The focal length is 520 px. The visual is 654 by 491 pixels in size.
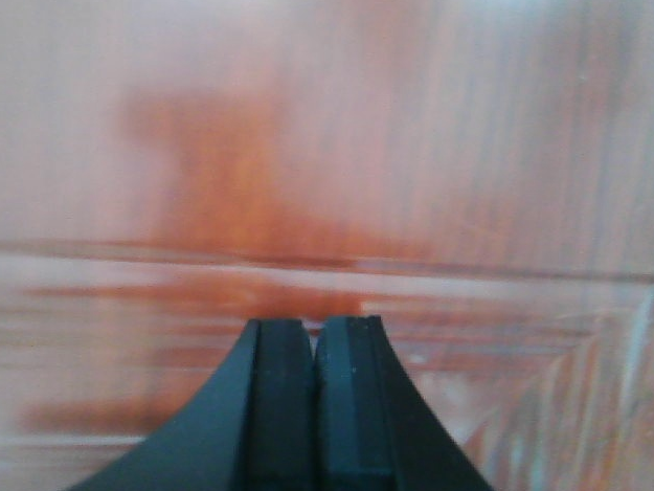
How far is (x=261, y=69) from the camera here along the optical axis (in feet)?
0.42

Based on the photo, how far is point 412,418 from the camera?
0.08 metres

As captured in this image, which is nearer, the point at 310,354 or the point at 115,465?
the point at 115,465

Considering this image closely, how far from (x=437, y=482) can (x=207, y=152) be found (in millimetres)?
95

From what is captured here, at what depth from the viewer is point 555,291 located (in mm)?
152

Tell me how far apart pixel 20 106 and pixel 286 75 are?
65 millimetres

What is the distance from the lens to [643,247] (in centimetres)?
15.3

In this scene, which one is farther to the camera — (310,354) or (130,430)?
(130,430)

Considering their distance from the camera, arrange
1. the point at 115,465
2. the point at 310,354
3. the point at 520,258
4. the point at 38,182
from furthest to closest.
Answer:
the point at 520,258
the point at 38,182
the point at 310,354
the point at 115,465

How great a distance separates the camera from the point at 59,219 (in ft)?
0.42

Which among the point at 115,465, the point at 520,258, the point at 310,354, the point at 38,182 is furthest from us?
the point at 520,258

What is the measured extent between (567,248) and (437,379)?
0.173 ft

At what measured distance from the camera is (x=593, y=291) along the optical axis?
154 millimetres

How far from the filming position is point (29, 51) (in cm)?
12.1

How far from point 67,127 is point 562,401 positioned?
157 millimetres

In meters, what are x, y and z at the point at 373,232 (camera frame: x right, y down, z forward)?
(0.013, -0.003, 0.142)

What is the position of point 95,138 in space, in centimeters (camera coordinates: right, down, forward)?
(-5.8, -2.7, 12.7)

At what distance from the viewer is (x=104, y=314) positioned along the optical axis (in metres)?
0.14

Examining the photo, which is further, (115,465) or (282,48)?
(282,48)

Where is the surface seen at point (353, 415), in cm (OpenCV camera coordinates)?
(0.4, 2.6, 8.1)

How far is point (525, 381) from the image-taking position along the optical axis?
0.16 meters

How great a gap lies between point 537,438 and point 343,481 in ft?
0.36
